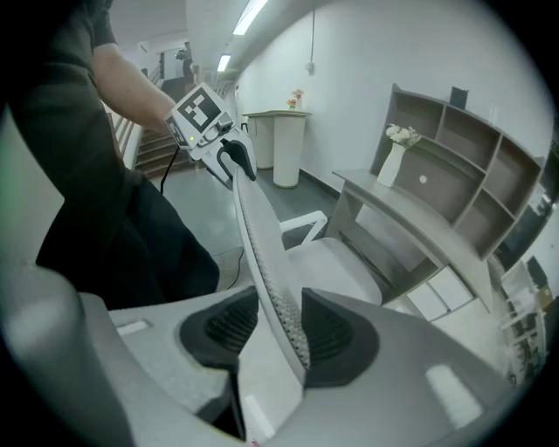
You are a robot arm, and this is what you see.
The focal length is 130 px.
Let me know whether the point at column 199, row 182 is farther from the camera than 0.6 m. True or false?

True.

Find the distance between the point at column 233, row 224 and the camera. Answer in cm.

I'd say 78.9 cm.

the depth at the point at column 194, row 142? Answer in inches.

It's 5.8 in away.

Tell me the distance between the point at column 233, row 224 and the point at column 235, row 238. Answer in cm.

11.4 cm

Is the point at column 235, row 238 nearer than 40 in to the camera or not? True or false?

True.

